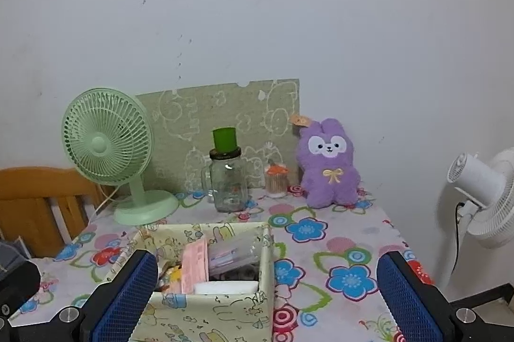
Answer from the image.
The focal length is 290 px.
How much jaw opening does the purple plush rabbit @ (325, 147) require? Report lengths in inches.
Close to 4.7 in.

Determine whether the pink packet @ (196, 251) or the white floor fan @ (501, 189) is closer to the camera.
The pink packet is the nearer one.

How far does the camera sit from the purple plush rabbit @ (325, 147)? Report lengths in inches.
It's roughly 25.7 in from the lens.

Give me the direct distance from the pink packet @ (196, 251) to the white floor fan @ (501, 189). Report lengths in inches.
It comes to 28.7 in.

